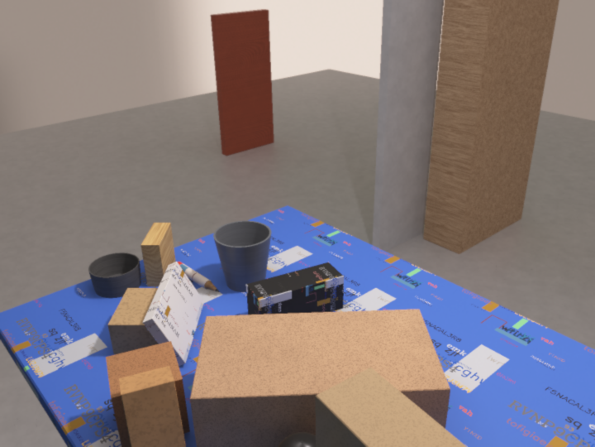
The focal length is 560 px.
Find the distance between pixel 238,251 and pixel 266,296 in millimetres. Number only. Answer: 100
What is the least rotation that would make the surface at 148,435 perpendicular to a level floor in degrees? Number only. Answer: 15
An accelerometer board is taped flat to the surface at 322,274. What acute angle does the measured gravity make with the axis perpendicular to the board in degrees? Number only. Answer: 0
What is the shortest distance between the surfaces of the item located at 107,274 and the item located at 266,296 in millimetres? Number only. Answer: 195
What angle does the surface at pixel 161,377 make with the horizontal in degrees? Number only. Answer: 15
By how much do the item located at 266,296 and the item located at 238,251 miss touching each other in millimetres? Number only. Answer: 52
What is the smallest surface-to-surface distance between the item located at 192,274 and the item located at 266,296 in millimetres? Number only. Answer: 75
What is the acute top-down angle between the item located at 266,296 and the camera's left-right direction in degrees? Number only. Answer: 26
